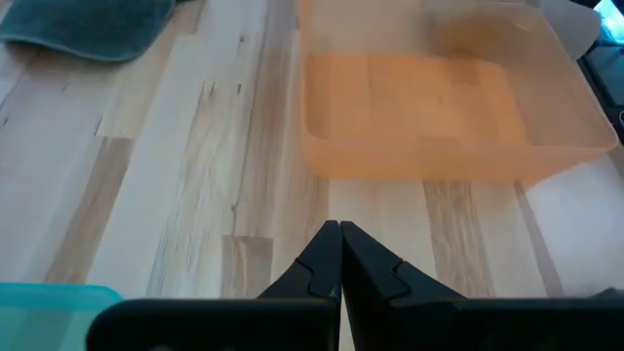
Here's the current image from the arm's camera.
Input: the depth at pixel (359, 62)? I need it in inches. Return JSON.
Output: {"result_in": 14.3}
Input: Pixel (172, 42) — depth? I need it in inches. Return JSON.
Output: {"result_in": 13.8}
Input: How far would I have to move to get from pixel (115, 42) to pixel (359, 62) in a straight line? I need it in inches. Return JSON.
Output: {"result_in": 10.2}
